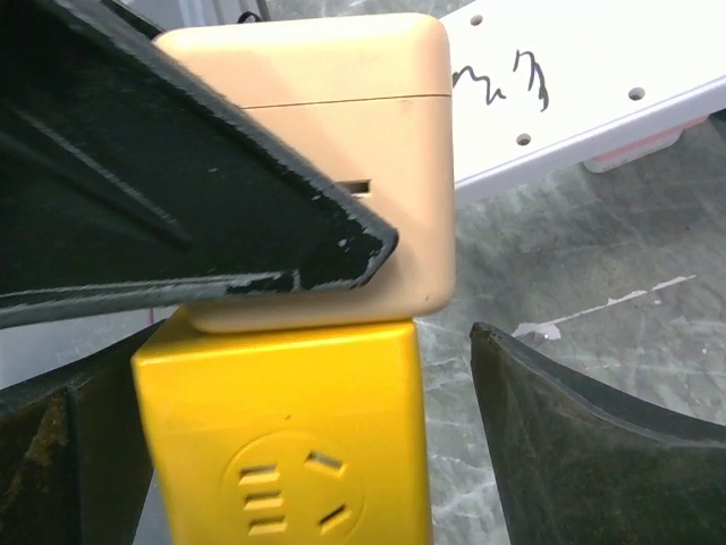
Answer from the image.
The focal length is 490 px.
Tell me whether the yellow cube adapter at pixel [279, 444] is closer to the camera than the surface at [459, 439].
yep
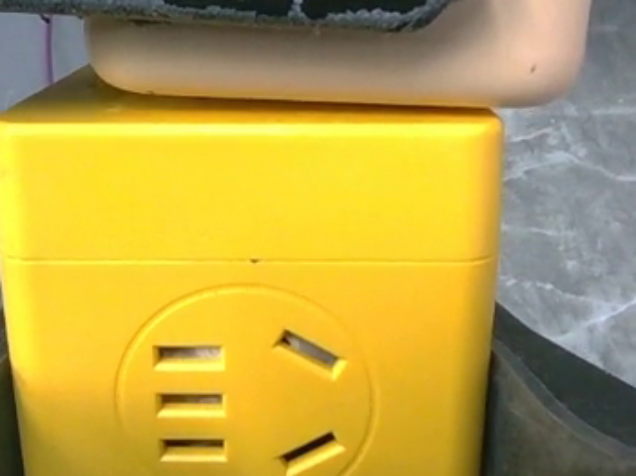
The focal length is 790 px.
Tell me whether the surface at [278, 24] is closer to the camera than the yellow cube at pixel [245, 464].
yep
